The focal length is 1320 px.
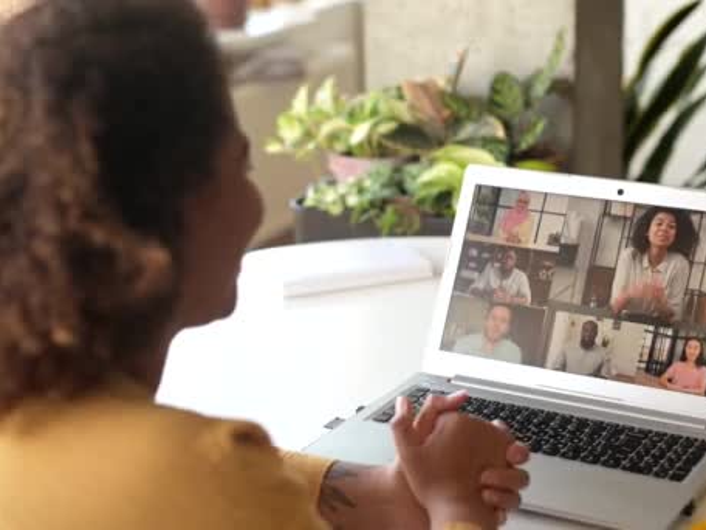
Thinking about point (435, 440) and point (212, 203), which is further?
point (435, 440)

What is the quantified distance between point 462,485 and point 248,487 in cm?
33

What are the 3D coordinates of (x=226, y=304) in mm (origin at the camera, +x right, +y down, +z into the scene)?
(-95, 30, 997)

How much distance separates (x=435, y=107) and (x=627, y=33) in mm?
2364

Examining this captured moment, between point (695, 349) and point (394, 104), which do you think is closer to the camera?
point (695, 349)

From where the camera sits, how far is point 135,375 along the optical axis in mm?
927

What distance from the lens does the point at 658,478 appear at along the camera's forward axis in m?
1.29

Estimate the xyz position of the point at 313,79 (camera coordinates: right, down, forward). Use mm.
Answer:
(-134, -626, 4476)

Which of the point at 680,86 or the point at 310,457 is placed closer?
the point at 310,457

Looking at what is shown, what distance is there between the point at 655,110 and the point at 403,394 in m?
2.07

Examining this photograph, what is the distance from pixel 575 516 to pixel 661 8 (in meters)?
3.86

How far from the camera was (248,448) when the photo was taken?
90 centimetres

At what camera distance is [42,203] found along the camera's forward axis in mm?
819

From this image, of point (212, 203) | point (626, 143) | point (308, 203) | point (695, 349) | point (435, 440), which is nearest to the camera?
point (212, 203)

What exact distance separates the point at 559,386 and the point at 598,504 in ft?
0.83

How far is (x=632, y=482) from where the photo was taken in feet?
4.19

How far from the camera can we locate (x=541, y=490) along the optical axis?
1.27 metres

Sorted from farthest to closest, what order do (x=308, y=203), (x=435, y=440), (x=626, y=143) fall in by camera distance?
1. (x=626, y=143)
2. (x=308, y=203)
3. (x=435, y=440)

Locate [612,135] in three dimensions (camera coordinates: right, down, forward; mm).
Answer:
(564, -281, 2880)

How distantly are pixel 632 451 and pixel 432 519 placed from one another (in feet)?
0.97

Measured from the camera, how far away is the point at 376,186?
2547 millimetres

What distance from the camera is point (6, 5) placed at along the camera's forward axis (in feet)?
3.04

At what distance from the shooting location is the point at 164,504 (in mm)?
856
